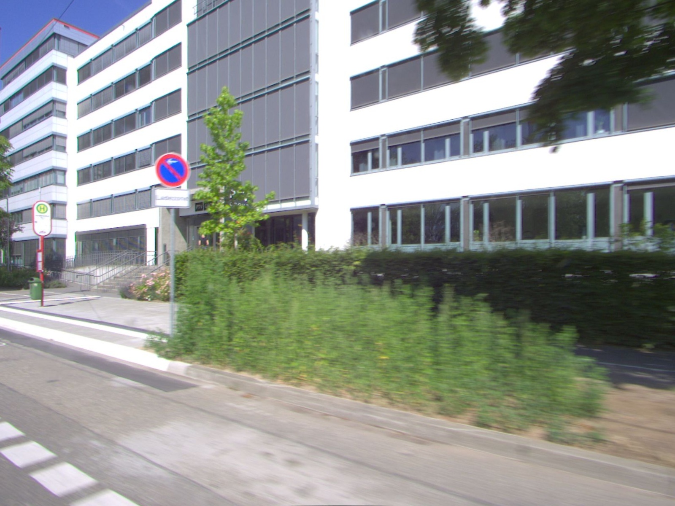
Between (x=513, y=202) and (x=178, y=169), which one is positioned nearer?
(x=513, y=202)

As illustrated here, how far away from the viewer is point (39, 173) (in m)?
41.2

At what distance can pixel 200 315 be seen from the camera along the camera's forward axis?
639 centimetres

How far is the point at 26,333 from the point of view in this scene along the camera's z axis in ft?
32.8

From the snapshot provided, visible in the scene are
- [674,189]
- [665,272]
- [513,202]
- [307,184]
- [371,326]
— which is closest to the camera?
[371,326]

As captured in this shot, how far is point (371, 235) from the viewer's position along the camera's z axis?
64.1ft

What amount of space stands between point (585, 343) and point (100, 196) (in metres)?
39.5

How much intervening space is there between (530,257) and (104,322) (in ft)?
33.1

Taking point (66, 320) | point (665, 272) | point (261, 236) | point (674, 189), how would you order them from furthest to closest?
point (261, 236) → point (674, 189) → point (66, 320) → point (665, 272)

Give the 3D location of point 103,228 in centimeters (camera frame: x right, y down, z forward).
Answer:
(-2046, -203, 3636)

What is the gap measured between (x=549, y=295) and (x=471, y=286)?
4.81 feet

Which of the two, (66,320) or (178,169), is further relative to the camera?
(178,169)

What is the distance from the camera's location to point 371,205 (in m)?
19.5

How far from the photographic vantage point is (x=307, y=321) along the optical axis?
6010 mm

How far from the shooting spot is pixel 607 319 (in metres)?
7.17

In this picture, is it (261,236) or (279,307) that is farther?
(261,236)

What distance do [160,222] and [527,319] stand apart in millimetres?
23709

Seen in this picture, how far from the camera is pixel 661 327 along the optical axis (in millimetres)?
6689

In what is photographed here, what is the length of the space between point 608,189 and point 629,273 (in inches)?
323

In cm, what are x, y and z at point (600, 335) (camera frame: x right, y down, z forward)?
(473, 143, 743)

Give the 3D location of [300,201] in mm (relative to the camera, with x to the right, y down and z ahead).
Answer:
(-1956, -2588, 21682)

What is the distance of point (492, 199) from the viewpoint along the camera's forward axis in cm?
1613

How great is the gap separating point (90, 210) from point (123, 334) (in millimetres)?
35257
